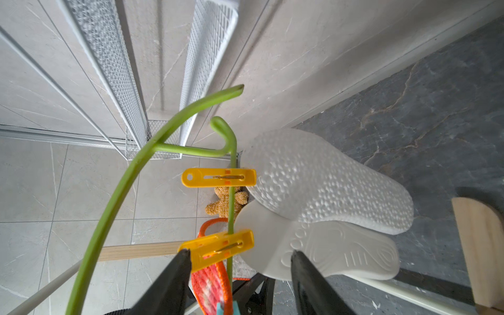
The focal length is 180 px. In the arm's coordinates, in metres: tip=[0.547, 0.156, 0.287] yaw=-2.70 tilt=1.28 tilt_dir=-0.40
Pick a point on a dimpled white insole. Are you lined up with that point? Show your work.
Dimpled white insole: pixel (359, 195)
Going straight down, the gripper lands at: (464, 242)
Offset right in the picture ≈ 0.005 m (measured parallel to the ground, though from here the point appears left of the landing spot)
Offset up in the picture ≈ 0.037 m
Picture right, in the arm's axes = (cos(yaw), sin(yaw)) = (cos(-2.70), sin(-2.70)) = (-0.904, -0.427)
Picture up, in the arm's axes = (-sin(yaw), cos(yaw)) = (0.427, -0.904)
Move = offset right × picture right + offset up × picture up = 0.005 × (-0.904, -0.427) + 0.037 × (0.427, -0.904) = (0.011, -0.036) m
Target = tip + move = (0.547, 0.156) + (0.011, -0.036) = (0.558, 0.120) m
Length of the move = √(0.011² + (-0.036)²) = 0.038 m
Lined up (within 0.02 m)? 0.038 ≥ 0.02, so no
